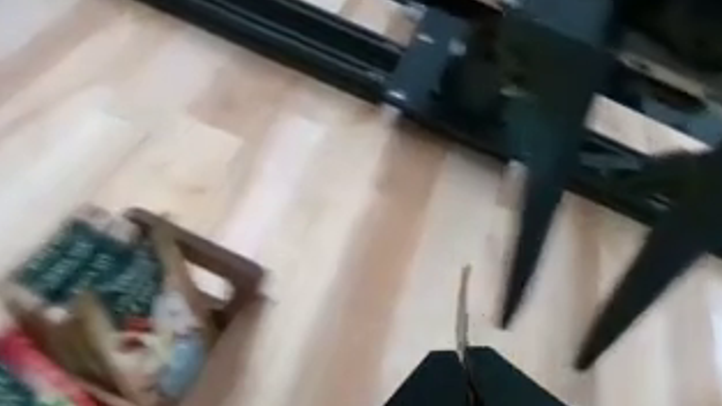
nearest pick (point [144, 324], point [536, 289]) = point [144, 324]
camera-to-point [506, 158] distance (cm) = 57.9
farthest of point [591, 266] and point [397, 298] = point [591, 266]
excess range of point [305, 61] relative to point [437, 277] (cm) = 12.3
